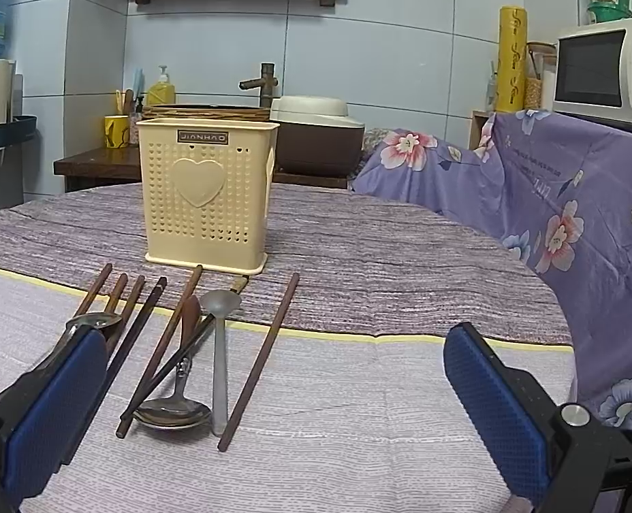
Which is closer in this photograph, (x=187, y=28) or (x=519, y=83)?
(x=519, y=83)

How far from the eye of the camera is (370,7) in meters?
1.257

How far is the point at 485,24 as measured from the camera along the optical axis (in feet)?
4.191

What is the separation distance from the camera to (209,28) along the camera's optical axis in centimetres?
126.8

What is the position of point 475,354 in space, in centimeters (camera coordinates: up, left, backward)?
(-2.5, -3.9, -9.6)

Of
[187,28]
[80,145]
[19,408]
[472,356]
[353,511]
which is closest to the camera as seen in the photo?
[19,408]

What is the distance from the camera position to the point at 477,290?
426 mm

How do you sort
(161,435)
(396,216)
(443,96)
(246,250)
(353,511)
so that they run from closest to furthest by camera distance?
(353,511) → (161,435) → (246,250) → (396,216) → (443,96)

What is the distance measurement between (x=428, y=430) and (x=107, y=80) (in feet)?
4.631

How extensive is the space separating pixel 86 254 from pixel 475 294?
0.435m

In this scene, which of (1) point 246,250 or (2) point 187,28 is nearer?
(1) point 246,250

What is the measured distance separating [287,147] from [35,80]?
2.568ft

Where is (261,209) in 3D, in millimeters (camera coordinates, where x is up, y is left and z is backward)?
(47, 56, -423)

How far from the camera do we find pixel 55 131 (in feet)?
3.263

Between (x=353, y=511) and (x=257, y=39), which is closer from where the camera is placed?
(x=353, y=511)

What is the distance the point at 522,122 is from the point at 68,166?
50.01 inches

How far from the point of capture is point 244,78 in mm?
1340

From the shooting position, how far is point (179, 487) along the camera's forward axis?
18.8 cm

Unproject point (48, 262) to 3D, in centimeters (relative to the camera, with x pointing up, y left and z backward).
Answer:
(-1.5, 30.0, -40.3)

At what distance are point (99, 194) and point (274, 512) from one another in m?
0.662

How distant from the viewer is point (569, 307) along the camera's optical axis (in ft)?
2.322

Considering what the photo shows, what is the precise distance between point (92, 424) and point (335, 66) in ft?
4.484

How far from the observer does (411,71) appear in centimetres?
134.5
